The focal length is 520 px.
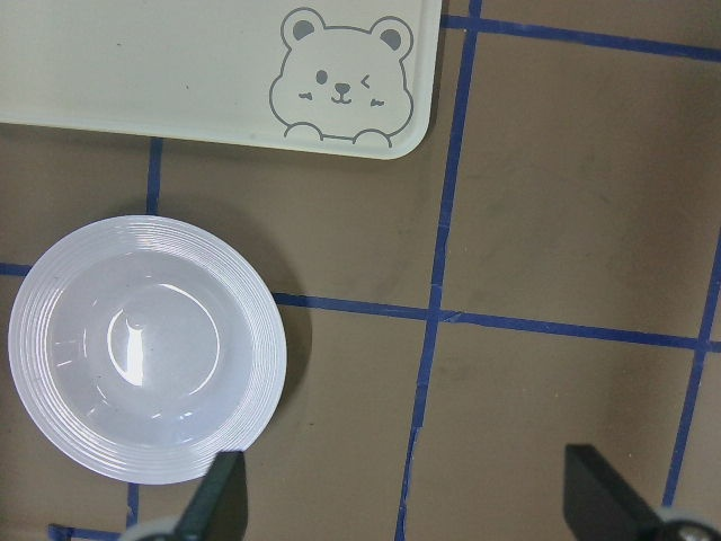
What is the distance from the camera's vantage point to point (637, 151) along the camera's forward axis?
1.411ft

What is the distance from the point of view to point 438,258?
0.443m

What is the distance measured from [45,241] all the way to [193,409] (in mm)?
189

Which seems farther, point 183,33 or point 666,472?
point 666,472

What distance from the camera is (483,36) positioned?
0.417 m

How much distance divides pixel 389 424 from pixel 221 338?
0.164 metres

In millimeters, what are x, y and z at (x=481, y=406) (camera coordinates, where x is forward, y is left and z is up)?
(462, -105, -120)

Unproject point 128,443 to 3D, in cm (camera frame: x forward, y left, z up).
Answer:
(44.0, 19.7, -14.5)

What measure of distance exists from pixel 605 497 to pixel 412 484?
378 mm

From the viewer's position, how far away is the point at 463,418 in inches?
18.25

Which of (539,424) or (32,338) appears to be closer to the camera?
(32,338)

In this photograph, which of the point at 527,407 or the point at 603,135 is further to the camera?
the point at 527,407

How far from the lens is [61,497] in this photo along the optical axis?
0.474 m

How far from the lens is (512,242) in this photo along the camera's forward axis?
441 millimetres

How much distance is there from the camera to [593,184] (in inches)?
17.09

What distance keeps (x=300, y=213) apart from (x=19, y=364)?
10.10 inches

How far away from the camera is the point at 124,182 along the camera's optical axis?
0.433 m

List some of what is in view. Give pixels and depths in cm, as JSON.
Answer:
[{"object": "plate", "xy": [145, 348], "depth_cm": 44.6}]
